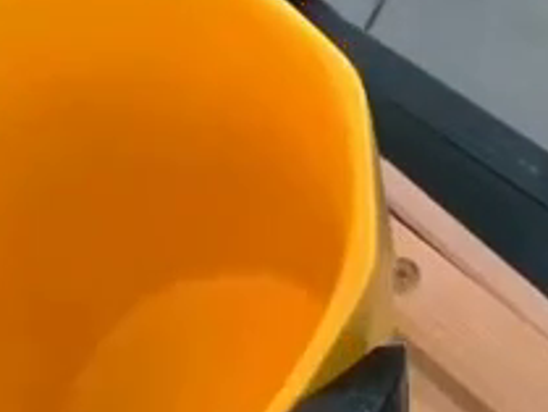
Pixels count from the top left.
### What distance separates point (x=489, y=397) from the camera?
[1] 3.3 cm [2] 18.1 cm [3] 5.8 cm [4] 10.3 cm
[2] 18.1 cm

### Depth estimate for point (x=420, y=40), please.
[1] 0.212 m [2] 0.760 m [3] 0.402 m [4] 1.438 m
[4] 1.438 m

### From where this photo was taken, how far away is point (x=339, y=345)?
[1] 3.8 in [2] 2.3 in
[1] 3.8 in

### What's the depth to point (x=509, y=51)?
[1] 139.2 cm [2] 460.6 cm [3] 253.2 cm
[1] 139.2 cm

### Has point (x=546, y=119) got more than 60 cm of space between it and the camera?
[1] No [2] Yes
[2] Yes

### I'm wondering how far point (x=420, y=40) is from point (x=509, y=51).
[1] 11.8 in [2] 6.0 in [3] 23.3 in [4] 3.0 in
[2] 6.0 in

